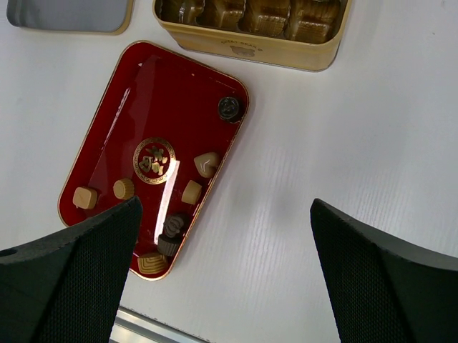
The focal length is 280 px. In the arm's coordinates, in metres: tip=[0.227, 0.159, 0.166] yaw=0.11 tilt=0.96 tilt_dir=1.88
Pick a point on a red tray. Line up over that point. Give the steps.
Red tray: pixel (159, 101)
Spot straight below the gripper: (265, 197)
Offset right in the image ≈ -0.123 m
Offset up in the image ≈ 0.109 m
Image right, in the arm's axes = (cos(yaw), sin(yaw)) = (cos(0.11), sin(0.11)) = (0.994, 0.110)
Image up, in the arm's axes = (-sin(yaw), cos(yaw)) = (-0.110, 0.994)
Move = offset right × image right + offset up × image up = -0.123 × (0.994, 0.110) + 0.109 × (-0.110, 0.994) = (-0.134, 0.095) m
New position = tip + move = (0.227, 0.159) + (-0.134, 0.095) = (0.093, 0.254) m
Distance to move = √((-0.134)² + 0.095²) = 0.164 m
Lined up before the move (within 0.02 m)? 0.164 ≥ 0.02, so no
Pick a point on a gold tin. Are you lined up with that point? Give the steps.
Gold tin: pixel (239, 44)
Spot straight below the gripper: (265, 197)
Offset right in the image ≈ -0.020 m
Offset up in the image ≈ 0.147 m
Image right, in the arm's axes = (cos(yaw), sin(yaw)) = (cos(0.11), sin(0.11)) = (0.994, 0.110)
Image up, in the arm's axes = (-sin(yaw), cos(yaw)) = (-0.110, 0.994)
Move = offset right × image right + offset up × image up = -0.020 × (0.994, 0.110) + 0.147 × (-0.110, 0.994) = (-0.036, 0.144) m
New position = tip + move = (0.227, 0.159) + (-0.036, 0.144) = (0.191, 0.303) m
Distance to move = √((-0.036)² + 0.144²) = 0.148 m
Lined up (within 0.02 m)? 0.148 ≥ 0.02, so no
